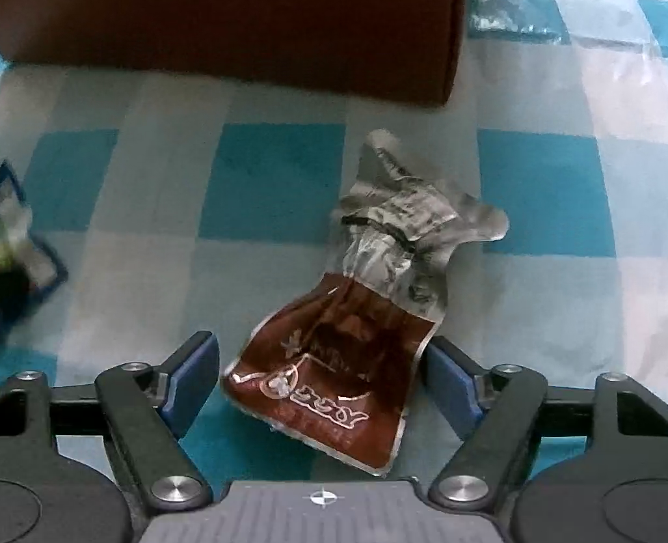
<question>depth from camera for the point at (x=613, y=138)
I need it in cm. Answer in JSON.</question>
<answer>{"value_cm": 17.8}</answer>
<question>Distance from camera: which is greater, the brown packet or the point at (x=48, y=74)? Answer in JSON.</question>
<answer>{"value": "point at (x=48, y=74)"}</answer>
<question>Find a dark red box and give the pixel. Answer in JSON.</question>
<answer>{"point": [220, 8]}</answer>
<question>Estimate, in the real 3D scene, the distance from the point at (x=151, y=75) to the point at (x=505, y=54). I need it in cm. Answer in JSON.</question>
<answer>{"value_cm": 17.3}</answer>
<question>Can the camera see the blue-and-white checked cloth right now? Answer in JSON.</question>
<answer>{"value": true}</answer>
